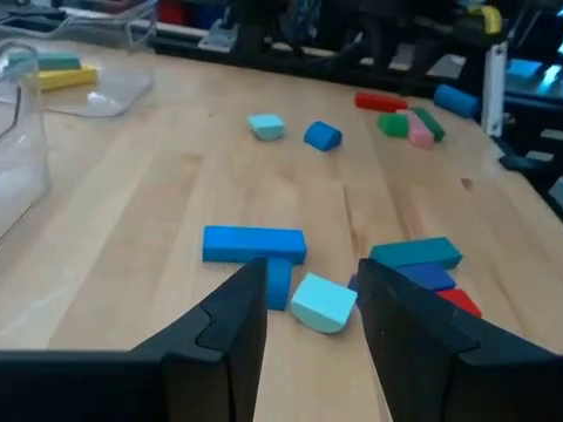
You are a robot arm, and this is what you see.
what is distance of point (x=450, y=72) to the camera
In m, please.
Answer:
About 0.680 meters
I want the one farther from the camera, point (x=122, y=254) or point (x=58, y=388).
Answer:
Point (x=122, y=254)
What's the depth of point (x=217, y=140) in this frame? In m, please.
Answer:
About 0.416 meters
